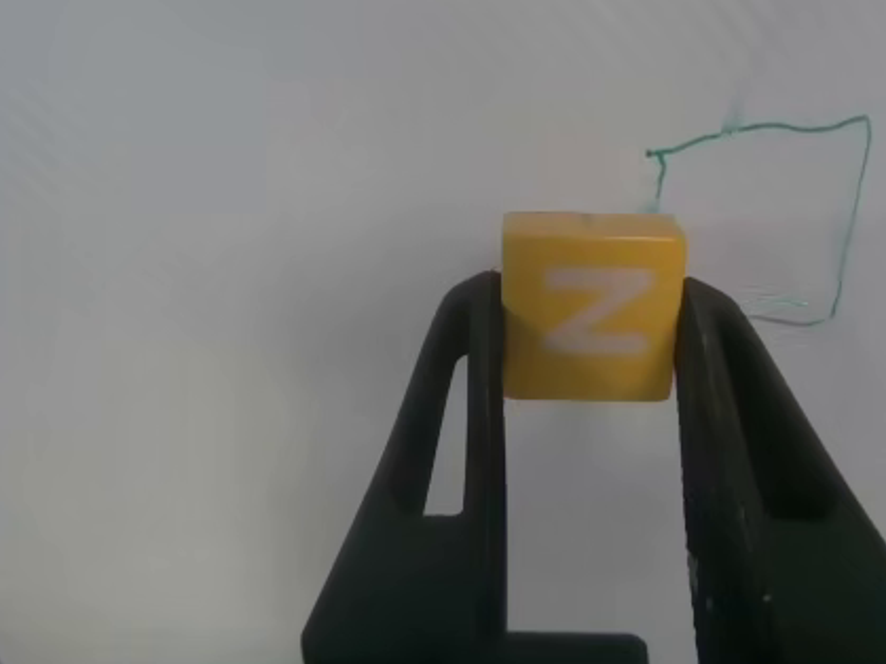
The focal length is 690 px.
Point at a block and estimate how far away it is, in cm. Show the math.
Pixel: (595, 267)
Edges: (591, 398), (595, 214)
Span in the image = √((595 - 591)² + (398 - 214)²) = 184 px
Actual span ≈ 3.2 cm
Depth = focal length × actual span / span in the image = 690 × 3.2 / 184 = 12.0 cm
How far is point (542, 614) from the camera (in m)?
0.215
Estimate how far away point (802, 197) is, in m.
0.162
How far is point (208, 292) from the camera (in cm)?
16.3
